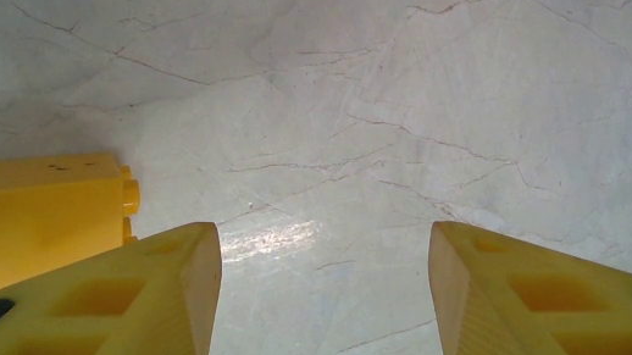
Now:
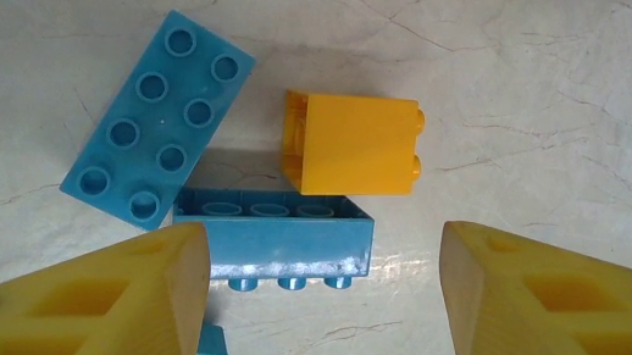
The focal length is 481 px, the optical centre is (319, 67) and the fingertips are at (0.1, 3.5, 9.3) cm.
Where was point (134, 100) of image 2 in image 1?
out of view
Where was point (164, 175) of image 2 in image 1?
out of view
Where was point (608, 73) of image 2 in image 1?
[405, 87]
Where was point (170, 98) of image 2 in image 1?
out of view
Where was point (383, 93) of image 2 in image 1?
[114, 149]
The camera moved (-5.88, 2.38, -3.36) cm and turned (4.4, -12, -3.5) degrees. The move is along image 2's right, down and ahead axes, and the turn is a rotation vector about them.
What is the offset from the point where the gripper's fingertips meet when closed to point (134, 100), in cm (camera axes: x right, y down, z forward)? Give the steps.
In image 1: out of view, so can't triangulate
Depth ≈ 14.4 cm
Right of the camera = (x − centre x) × depth / focal length = (134 − 319) × 14.4 / 481 = -5.5 cm
Down from the camera = (y − centre y) × depth / focal length = (100 − 67) × 14.4 / 481 = 1.0 cm
From the fingertips = (right, down, depth) − fingertips = (-5.5, 1.0, 14.4) − (0.1, 3.5, 9.3) = (-5.6, -2.5, 5.1) cm
Would closing now pinch that exact spot? no
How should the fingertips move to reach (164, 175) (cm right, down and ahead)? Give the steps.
In image 1: out of view, so can't triangulate
Depth ≈ 14.7 cm
Right of the camera = (x − centre x) × depth / focal length = (164 − 319) × 14.7 / 481 = -4.7 cm
Down from the camera = (y − centre y) × depth / focal length = (175 − 67) × 14.7 / 481 = 3.3 cm
From the fingertips = (right, down, depth) − fingertips = (-4.7, 3.3, 14.7) − (0.1, 3.5, 9.3) = (-4.8, -0.2, 5.4) cm
Would closing now pinch that exact spot? no
